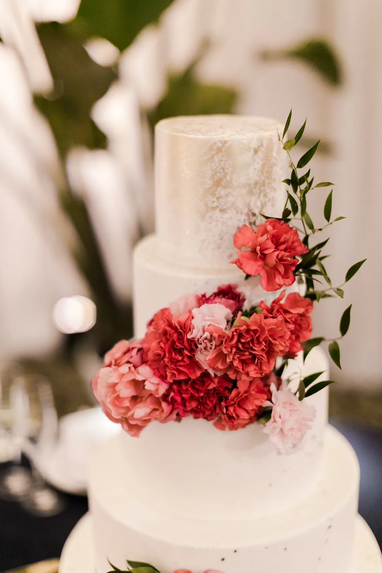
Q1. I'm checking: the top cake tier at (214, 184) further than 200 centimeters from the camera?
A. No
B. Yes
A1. A. No

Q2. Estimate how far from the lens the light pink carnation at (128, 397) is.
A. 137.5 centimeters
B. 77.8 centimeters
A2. B. 77.8 centimeters

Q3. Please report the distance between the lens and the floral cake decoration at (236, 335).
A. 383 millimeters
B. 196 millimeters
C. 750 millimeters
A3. C. 750 millimeters

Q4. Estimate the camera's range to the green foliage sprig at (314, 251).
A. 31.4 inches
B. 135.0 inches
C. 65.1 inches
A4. A. 31.4 inches

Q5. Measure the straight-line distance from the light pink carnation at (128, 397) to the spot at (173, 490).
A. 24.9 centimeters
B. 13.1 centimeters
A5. B. 13.1 centimeters

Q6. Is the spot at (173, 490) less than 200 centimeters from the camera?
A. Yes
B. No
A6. A. Yes

